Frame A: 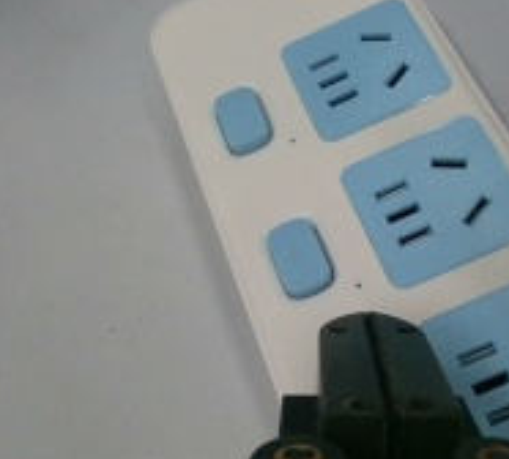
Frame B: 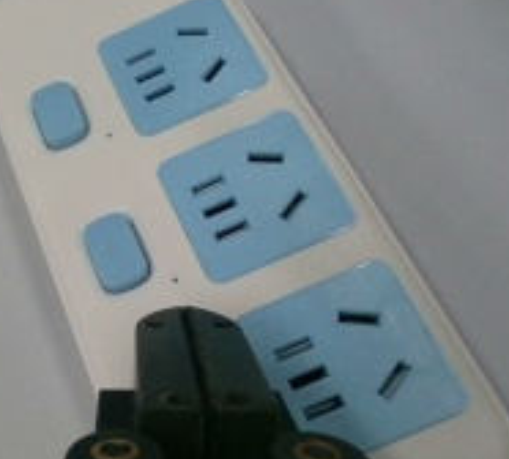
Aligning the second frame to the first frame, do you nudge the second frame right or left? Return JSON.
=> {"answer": "right"}
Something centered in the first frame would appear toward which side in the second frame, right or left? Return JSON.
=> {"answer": "left"}
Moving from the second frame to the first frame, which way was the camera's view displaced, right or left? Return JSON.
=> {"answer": "left"}
